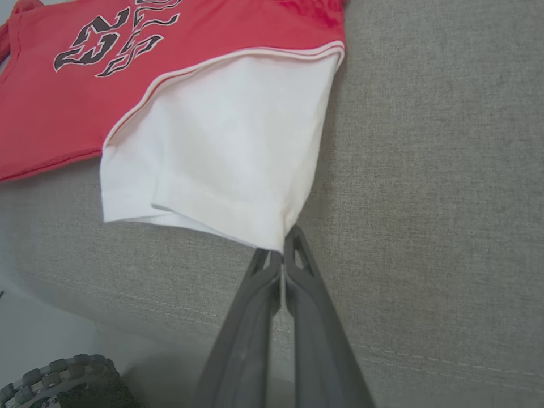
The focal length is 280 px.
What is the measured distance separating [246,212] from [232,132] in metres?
0.046

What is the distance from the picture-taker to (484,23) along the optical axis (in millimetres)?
139

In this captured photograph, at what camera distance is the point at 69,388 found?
385mm

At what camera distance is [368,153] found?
141 mm

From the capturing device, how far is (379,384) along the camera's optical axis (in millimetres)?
129

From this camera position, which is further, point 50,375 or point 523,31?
point 50,375

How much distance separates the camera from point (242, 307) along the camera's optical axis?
0.069 m

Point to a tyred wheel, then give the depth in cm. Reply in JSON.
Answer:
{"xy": [65, 385], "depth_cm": 38.5}

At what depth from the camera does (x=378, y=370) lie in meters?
0.129

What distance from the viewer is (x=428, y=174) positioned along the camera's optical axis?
0.419 ft

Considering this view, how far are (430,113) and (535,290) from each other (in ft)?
0.305

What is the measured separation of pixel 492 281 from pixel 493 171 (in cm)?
4.9

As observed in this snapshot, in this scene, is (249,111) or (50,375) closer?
(249,111)

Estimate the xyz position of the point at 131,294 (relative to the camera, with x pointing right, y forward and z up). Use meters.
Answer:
(-0.097, 0.197, -0.062)

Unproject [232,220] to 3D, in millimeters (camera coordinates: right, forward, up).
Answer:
(-17, 122, -7)

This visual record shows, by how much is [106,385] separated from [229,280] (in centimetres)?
41.0

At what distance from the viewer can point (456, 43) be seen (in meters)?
0.141

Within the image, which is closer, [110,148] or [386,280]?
[386,280]
